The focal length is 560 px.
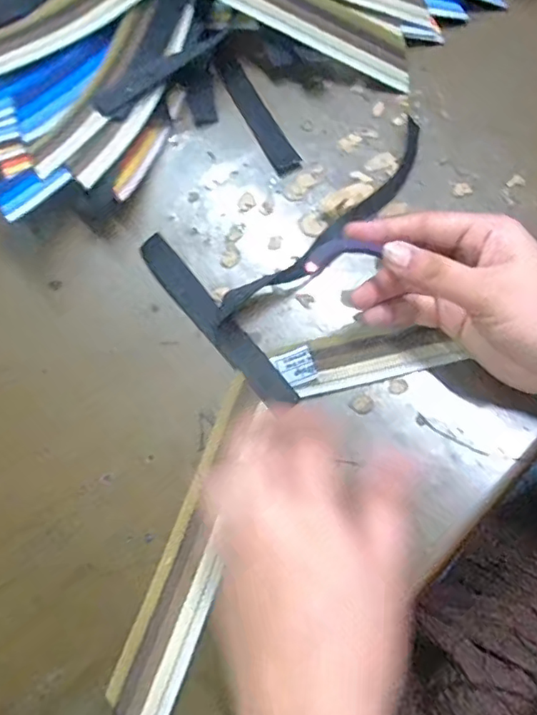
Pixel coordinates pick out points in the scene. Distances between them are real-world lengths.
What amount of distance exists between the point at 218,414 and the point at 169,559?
3.02 inches

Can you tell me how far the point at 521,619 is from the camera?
329mm

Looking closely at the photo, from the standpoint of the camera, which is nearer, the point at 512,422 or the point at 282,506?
the point at 282,506

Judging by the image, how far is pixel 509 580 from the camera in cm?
35.6

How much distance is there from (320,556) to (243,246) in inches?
7.87

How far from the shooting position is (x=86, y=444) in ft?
1.037

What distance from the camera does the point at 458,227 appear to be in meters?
0.278

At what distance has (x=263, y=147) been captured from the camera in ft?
1.218

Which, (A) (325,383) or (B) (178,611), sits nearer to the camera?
(B) (178,611)

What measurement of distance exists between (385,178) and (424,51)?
106 millimetres

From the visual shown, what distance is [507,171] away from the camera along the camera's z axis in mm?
351

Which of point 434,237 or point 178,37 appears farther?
point 178,37

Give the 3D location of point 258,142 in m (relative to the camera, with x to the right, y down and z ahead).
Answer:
(-0.006, -0.146, 0.372)

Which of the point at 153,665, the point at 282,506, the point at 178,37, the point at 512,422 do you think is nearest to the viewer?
the point at 282,506

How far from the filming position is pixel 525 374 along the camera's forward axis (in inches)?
10.90

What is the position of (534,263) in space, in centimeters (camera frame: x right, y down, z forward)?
(12.6, -4.5, 26.0)

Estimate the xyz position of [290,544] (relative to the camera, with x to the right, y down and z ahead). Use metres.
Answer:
(0.008, 0.070, 0.216)

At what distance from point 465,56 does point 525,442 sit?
274mm

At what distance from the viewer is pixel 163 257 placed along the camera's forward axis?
0.347 meters

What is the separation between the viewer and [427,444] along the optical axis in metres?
0.304

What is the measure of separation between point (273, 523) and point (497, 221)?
179mm

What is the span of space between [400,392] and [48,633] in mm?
220

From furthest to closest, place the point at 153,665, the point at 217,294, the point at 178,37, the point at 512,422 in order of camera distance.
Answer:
the point at 178,37 > the point at 217,294 > the point at 512,422 > the point at 153,665
